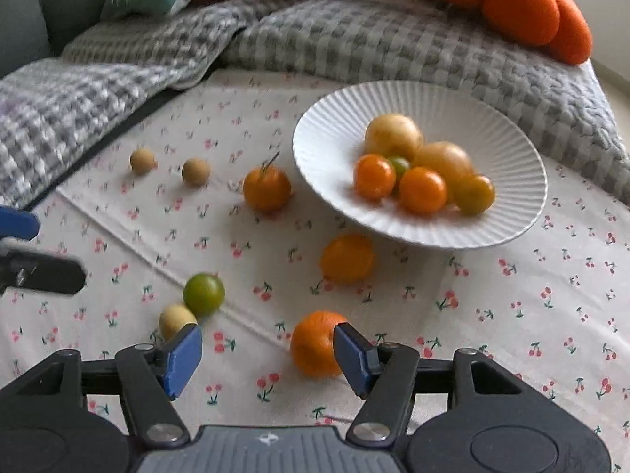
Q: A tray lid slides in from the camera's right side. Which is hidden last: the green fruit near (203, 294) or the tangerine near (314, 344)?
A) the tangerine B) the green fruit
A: B) the green fruit
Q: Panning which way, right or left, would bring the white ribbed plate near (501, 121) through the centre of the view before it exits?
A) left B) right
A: B) right
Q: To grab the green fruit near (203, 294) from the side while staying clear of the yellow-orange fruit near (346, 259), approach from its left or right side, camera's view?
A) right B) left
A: B) left
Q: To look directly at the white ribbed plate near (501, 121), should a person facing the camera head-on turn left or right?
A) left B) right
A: A) left
